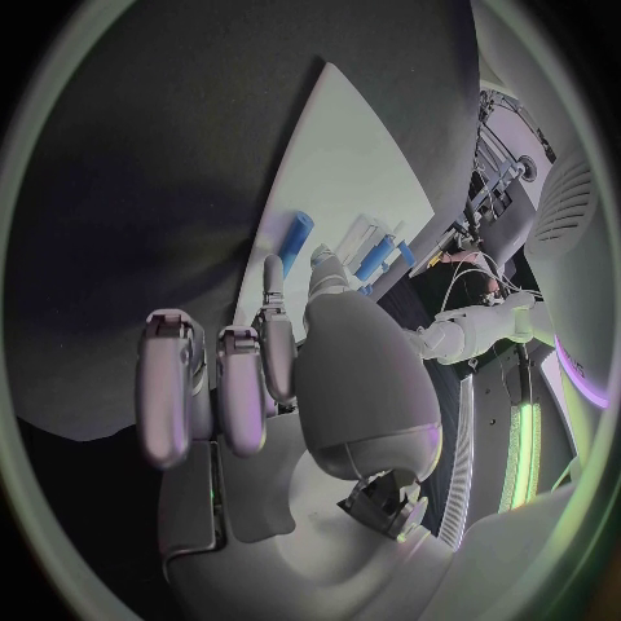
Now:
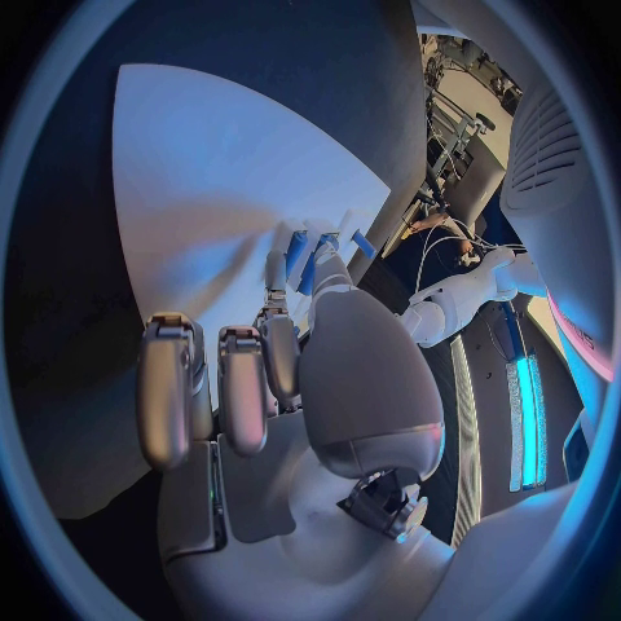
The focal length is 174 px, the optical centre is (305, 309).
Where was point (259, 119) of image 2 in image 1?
[377, 139]
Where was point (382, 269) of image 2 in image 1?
[407, 289]
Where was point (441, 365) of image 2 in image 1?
[448, 399]
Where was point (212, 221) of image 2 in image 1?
[329, 194]
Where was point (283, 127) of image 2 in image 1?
[386, 149]
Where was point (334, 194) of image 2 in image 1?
[397, 205]
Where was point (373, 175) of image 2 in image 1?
[425, 197]
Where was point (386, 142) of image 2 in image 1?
[439, 173]
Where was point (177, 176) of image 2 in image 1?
[326, 153]
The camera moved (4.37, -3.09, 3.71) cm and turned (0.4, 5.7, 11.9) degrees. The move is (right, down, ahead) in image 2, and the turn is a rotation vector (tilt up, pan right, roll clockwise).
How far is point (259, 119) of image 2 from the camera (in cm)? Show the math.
In image 1: (377, 139)
Lens distortion: too large to triangulate
Depth ≈ 6.5 cm
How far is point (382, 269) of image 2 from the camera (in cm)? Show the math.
In image 1: (407, 289)
Lens distortion: too large to triangulate
Depth ≈ 244.1 cm
